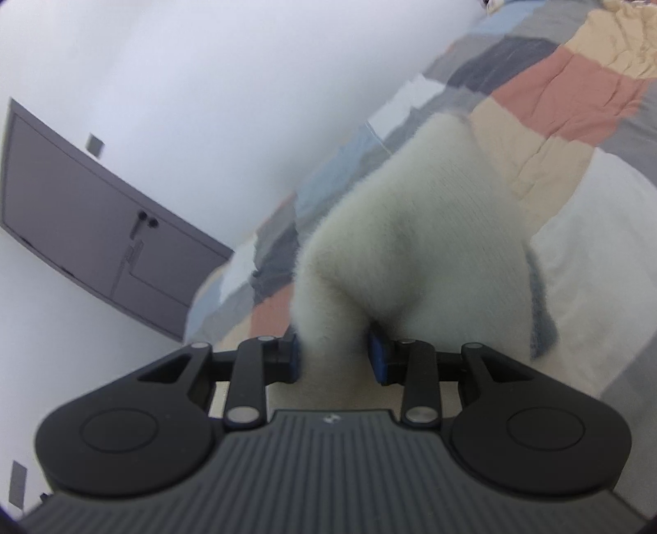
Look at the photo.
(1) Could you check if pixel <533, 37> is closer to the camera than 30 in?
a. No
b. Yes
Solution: b.
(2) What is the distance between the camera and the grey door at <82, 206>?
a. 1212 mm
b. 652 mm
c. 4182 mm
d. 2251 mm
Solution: a.
